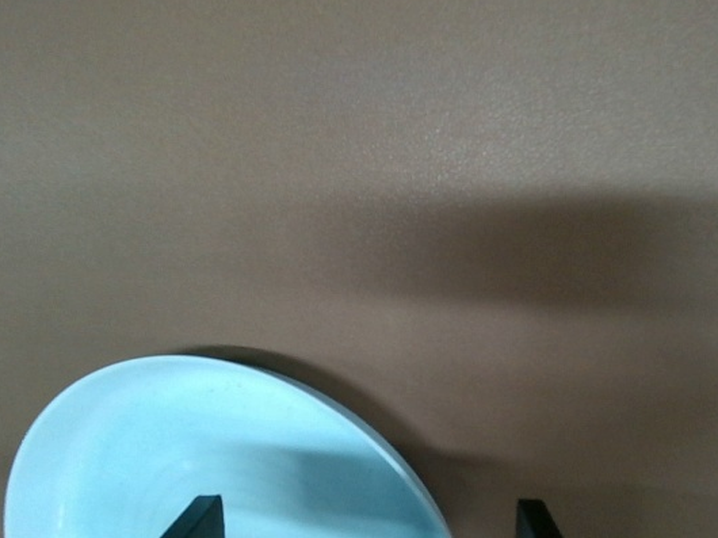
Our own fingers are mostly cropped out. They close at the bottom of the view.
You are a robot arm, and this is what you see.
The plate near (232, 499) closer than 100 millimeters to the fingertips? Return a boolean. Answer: True
